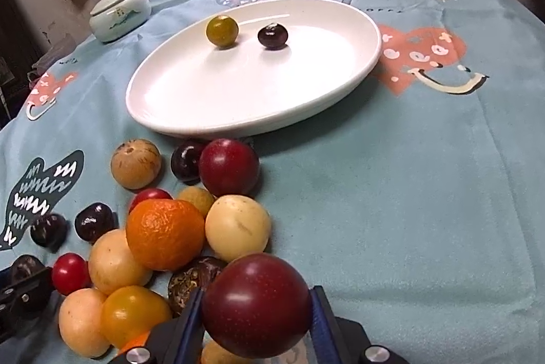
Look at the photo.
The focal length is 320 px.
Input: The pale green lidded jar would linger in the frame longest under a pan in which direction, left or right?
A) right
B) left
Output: B)
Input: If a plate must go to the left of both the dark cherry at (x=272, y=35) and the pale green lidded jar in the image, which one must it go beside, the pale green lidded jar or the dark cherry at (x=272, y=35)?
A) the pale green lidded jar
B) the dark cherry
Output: A)
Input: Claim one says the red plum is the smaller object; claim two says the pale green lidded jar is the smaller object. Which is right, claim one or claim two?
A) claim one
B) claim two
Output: A)
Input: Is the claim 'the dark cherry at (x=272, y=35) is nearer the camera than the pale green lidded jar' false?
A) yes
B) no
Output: B)
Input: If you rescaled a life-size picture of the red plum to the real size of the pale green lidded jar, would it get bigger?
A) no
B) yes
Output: B)
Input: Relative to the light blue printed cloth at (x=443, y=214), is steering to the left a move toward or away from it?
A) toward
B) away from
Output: B)
